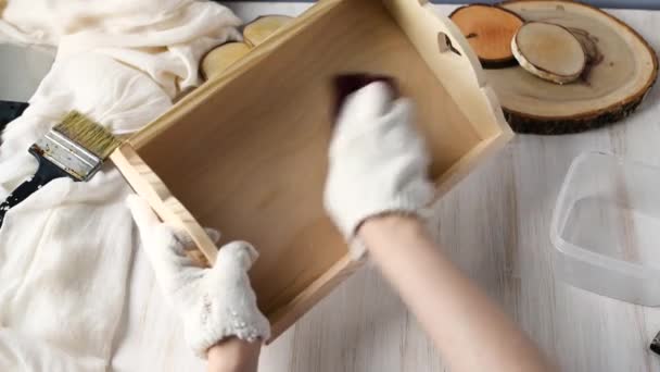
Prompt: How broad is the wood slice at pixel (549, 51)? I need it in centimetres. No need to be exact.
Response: I'd put it at 8 cm.

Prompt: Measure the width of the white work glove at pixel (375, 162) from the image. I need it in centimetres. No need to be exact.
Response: About 9 cm across.

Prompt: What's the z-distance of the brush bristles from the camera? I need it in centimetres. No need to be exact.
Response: I'd estimate 117 cm.

